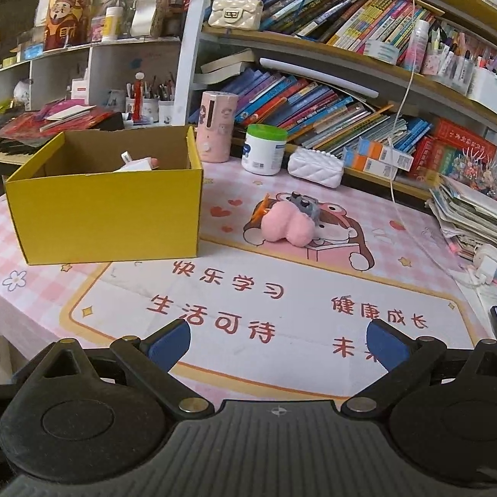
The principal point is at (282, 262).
Camera-frame coordinates of the green-lidded white jar (x forward, y left, z up), in inches? (22.4, 1.0, 9.2)
Estimate where the pink cylinder is relative to the camera in 3D, returning x, y, z in inches with axes x forward, y left, z up. (21.6, 4.9, 12.4)
Along the camera axes (x forward, y left, z up), how far is the white quilted pouch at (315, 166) from the camera in each direction? Give signed values in inches. (23.7, -3.4, 7.6)
